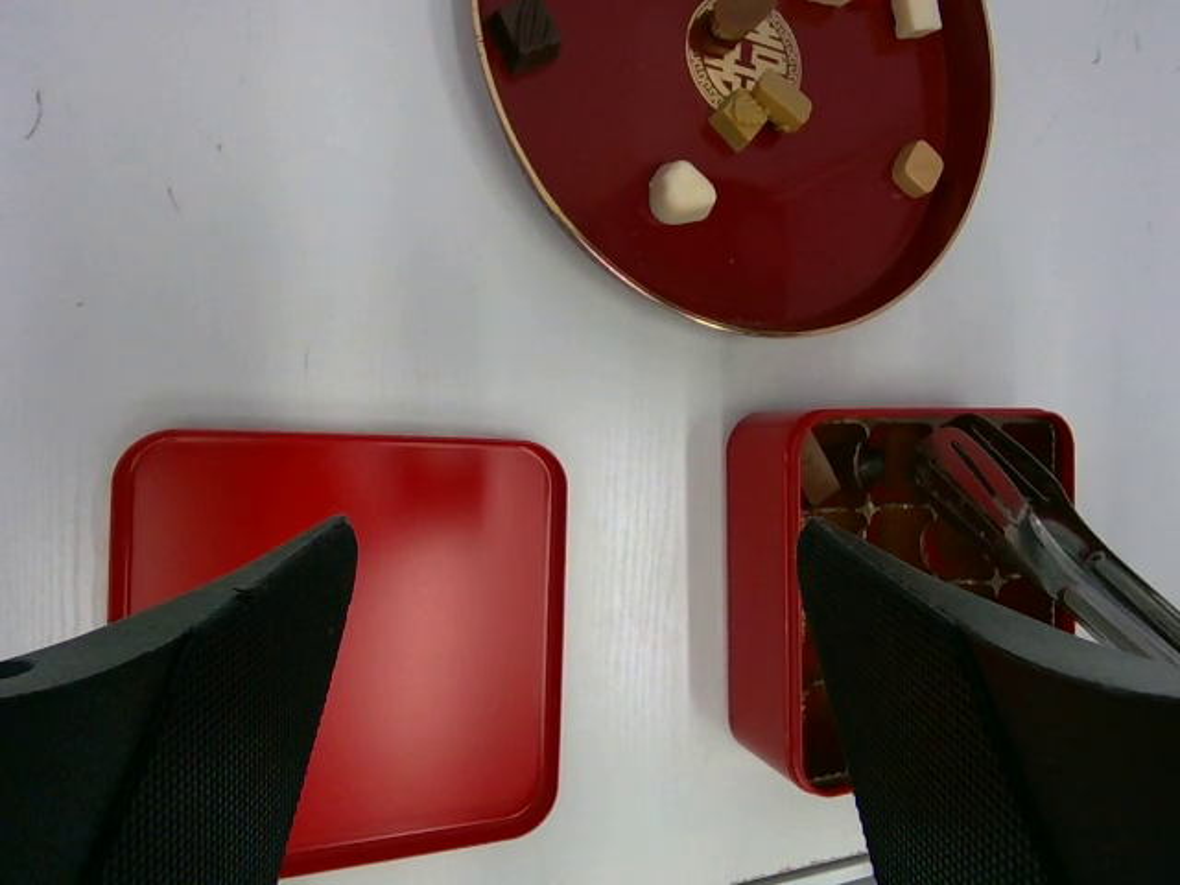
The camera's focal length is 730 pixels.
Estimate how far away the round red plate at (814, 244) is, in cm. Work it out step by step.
True span ≈ 14.8 cm
Opposite edges: (732, 52), (732, 329)
Span in the image = 329 - 52 = 277 px
Distance = focal length · true span / span in the image = 730 · 14.8 / 277 = 39.0 cm
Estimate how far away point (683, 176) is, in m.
0.347
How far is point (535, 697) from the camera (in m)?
0.344
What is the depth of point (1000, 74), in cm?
44.7
